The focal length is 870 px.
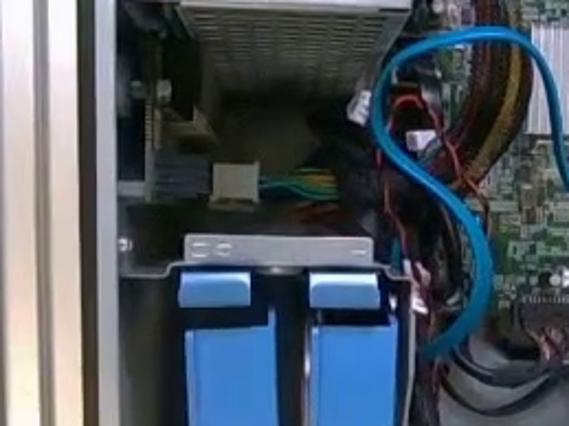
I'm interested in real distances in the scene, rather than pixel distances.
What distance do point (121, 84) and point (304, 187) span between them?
0.086 meters

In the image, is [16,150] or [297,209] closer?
[297,209]

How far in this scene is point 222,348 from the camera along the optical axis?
0.204 m

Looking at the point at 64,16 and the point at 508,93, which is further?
the point at 64,16

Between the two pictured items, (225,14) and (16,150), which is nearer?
(225,14)

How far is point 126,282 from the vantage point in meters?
0.196

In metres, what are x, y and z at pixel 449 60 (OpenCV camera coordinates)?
(0.059, -0.054, 0.315)

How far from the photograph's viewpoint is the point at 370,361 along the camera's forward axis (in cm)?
20.4

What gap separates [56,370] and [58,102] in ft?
0.345

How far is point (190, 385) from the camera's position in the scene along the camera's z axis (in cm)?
20.3

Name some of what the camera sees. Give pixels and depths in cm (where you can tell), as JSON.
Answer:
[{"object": "disk", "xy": [356, 380], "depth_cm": 20.4}, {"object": "blue wire", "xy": [455, 200]}]

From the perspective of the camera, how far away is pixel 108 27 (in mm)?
192

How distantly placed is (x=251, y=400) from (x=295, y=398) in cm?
1.7

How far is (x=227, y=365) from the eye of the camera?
0.204 meters

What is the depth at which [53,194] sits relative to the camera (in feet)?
1.153

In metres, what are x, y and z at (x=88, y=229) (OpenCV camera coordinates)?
(-0.042, 0.004, 0.193)

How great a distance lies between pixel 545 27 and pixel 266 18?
0.167m

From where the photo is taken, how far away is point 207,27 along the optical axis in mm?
218
